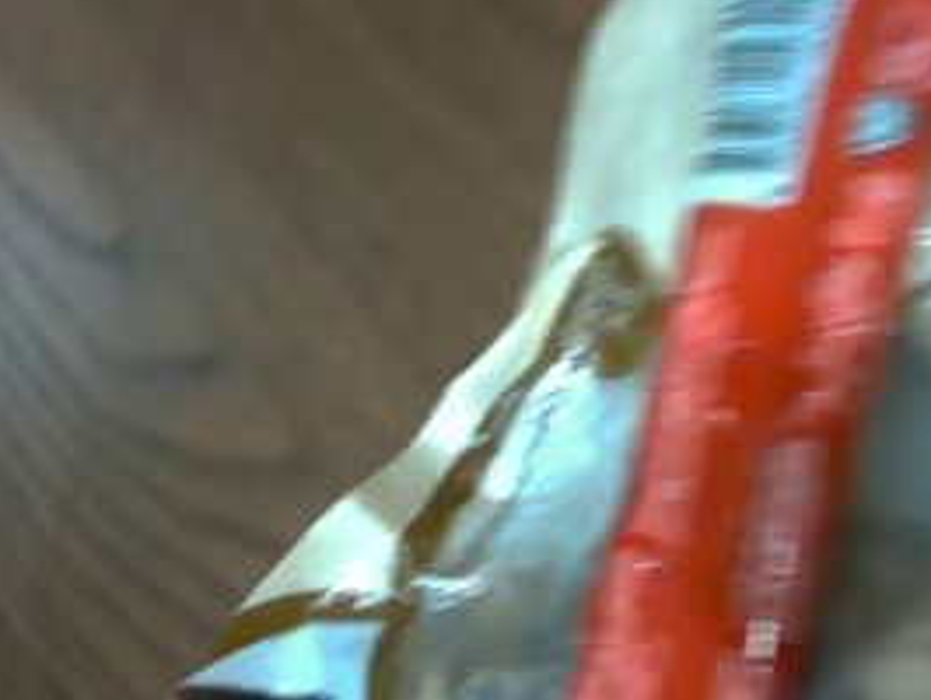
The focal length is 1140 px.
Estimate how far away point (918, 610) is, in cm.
13.1
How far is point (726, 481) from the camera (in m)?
0.139
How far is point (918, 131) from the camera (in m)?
0.136
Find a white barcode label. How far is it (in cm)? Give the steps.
Pixel: (778, 22)
Edges: (712, 76), (820, 89)
Span in pixels = √((820 − 712)² + (89 − 76)²) = 109 px
Actual span ≈ 1.4 cm
Depth = focal length × actual span ÷ span in pixels = 1140 × 1.4 ÷ 109 = 14.6 cm
